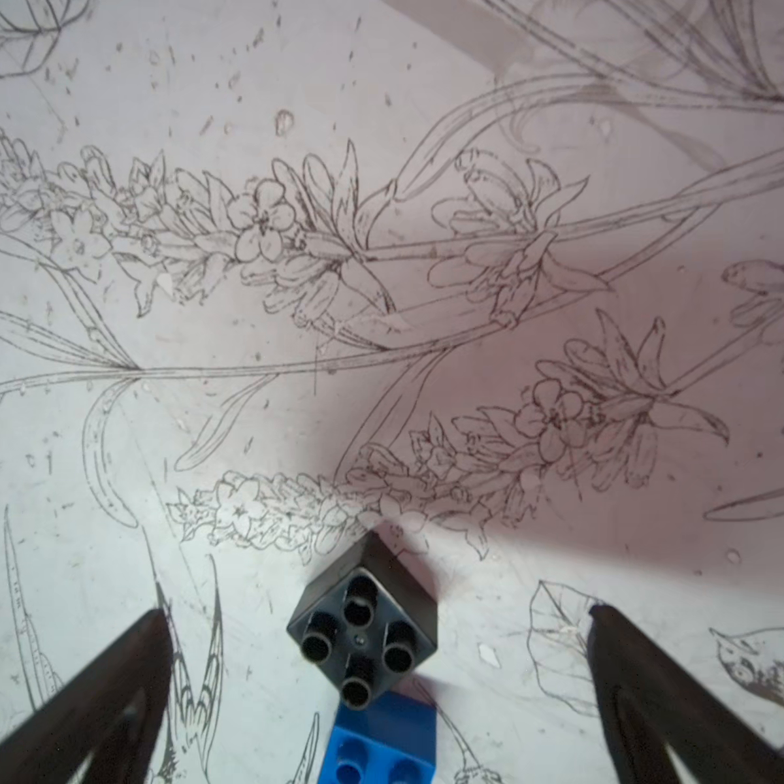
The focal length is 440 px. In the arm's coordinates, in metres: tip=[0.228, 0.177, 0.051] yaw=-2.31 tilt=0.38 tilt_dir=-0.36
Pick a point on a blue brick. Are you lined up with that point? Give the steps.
Blue brick: pixel (383, 747)
Where the gripper would land: (402, 538)
Offset right in the picture ≈ -0.003 m
Offset up in the picture ≈ -0.052 m
Picture right, in the arm's axes = (cos(yaw), sin(yaw)) = (cos(-2.31), sin(-2.31)) = (-0.674, -0.739)
Picture up, in the arm's axes = (-sin(yaw), cos(yaw)) = (0.739, -0.674)
Move = offset right × picture right + offset up × picture up = -0.003 × (-0.674, -0.739) + (-0.052) × (0.739, -0.674) = (-0.036, 0.037) m
Target = tip + move = (0.228, 0.177) + (-0.036, 0.037) = (0.192, 0.214) m
Distance to move = √((-0.036)² + 0.037²) = 0.052 m
Lined up (within 0.02 m)? 0.052 ≥ 0.02, so no
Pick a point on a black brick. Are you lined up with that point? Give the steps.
Black brick: pixel (362, 638)
Where the gripper would land: (402, 538)
Offset right in the picture ≈ -0.009 m
Offset up in the picture ≈ -0.019 m
Picture right, in the arm's axes = (cos(yaw), sin(yaw)) = (cos(-2.31), sin(-2.31)) = (-0.674, -0.739)
Picture up, in the arm's axes = (-sin(yaw), cos(yaw)) = (0.739, -0.674)
Move = offset right × picture right + offset up × picture up = -0.009 × (-0.674, -0.739) + (-0.019) × (0.739, -0.674) = (-0.008, 0.019) m
Target = tip + move = (0.228, 0.177) + (-0.008, 0.019) = (0.220, 0.196) m
Distance to move = √((-0.008)² + 0.019²) = 0.021 m
Lined up (within 0.02 m)? 0.021 ≥ 0.02, so no
